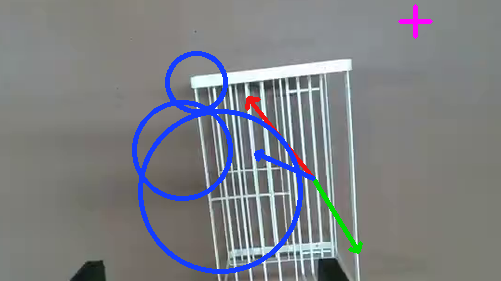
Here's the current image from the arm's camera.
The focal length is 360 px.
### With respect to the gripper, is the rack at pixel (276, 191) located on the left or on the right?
right

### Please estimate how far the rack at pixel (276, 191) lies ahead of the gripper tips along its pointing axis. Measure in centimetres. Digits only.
43

